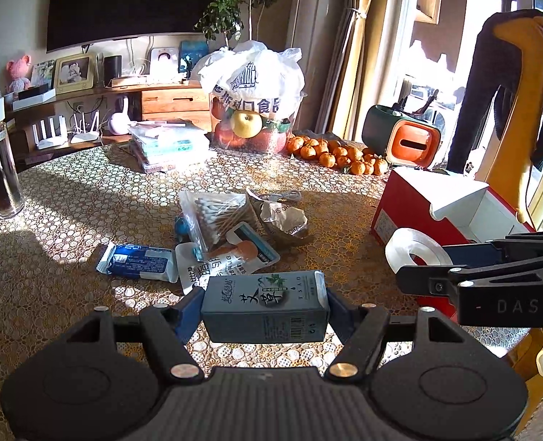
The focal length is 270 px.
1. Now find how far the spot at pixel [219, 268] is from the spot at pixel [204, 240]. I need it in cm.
4.9 cm
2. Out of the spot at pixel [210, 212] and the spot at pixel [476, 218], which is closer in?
the spot at pixel [210, 212]
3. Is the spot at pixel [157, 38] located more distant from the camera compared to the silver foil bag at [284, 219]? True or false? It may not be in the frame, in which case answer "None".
true
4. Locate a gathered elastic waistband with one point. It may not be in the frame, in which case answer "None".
None
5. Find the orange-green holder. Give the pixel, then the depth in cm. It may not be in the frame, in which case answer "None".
[401, 142], 62.2 cm
